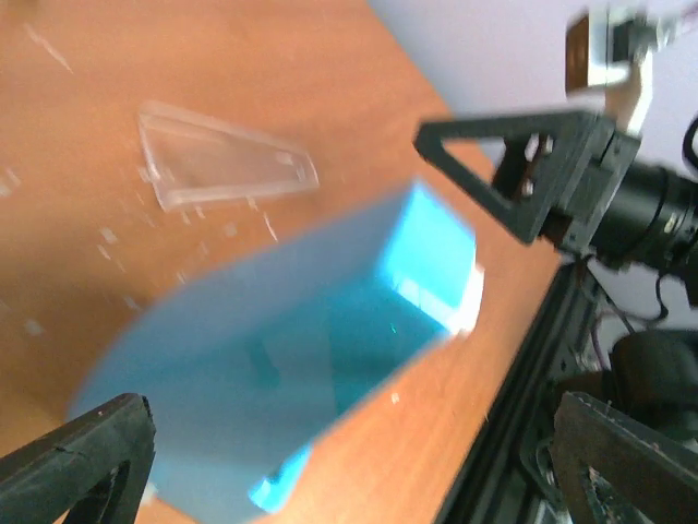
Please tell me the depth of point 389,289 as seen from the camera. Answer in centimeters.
9.5 cm.
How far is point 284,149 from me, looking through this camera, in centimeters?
It's 38.9 cm away.
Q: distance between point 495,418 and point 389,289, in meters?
Roughly 0.351 m in a straight line.
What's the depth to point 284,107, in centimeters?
Roughly 41.6 cm.
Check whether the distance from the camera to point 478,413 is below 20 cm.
no
